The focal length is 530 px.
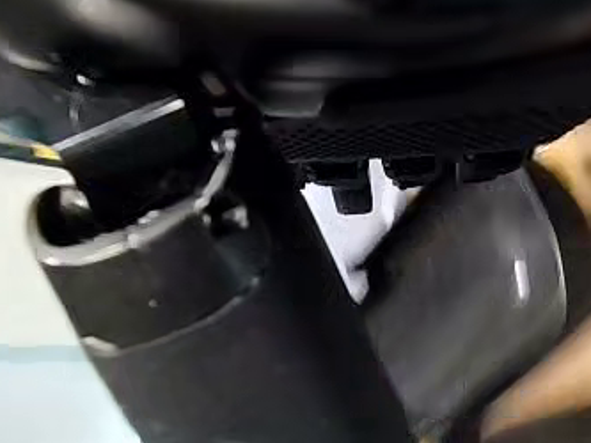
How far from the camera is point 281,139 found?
7.3cm

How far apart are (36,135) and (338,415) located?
0.166 ft

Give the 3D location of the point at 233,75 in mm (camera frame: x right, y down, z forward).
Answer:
(-6, -15, 59)

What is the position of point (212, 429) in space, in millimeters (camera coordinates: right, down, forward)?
(-11, 27, 68)

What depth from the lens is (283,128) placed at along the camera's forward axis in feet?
0.229

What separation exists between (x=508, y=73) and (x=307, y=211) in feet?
0.099

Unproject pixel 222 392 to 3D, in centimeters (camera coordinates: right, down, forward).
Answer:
(-0.9, 2.2, 6.6)

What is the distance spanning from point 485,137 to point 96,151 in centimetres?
4.9

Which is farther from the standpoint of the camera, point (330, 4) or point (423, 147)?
point (423, 147)

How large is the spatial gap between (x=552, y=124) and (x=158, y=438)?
0.219ft

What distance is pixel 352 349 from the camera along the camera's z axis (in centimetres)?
7.4

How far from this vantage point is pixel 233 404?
0.067 meters

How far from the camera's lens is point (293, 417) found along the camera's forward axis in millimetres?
69

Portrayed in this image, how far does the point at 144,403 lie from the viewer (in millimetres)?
67

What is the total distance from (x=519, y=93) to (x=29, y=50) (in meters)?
0.051

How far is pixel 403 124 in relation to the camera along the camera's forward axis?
6.8 centimetres

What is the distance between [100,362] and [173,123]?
3.0 centimetres

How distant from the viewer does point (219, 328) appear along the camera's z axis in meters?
0.063

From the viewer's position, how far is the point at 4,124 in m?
0.070

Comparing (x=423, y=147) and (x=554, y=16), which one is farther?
(x=423, y=147)
